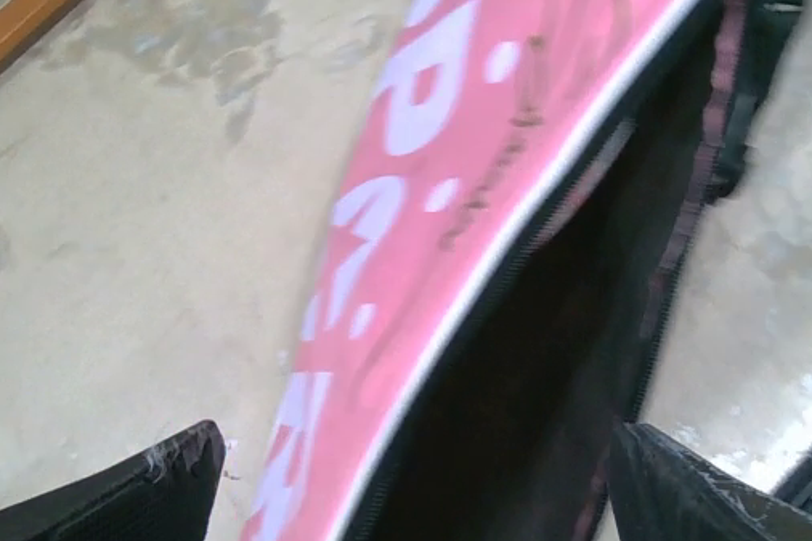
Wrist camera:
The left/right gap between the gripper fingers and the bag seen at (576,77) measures 0.045 metres right.
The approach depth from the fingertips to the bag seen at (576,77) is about 0.134 metres.
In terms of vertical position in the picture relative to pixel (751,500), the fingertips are further up.
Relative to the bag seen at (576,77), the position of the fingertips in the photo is lower.
